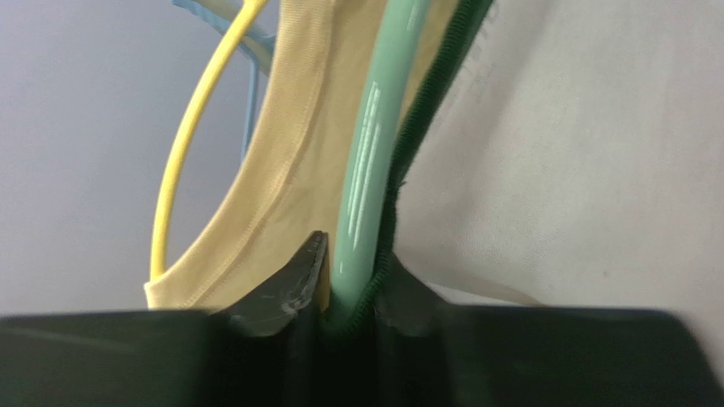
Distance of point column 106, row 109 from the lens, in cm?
54.2 centimetres from the camera.
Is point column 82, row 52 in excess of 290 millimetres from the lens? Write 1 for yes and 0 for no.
1
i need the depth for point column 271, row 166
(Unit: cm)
Roughly 20.6 centimetres from the viewpoint.
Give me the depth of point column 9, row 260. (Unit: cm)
Estimated at 51.8 centimetres.
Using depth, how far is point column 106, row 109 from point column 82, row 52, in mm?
Roughly 75 millimetres.
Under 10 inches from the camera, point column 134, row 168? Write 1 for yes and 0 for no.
0
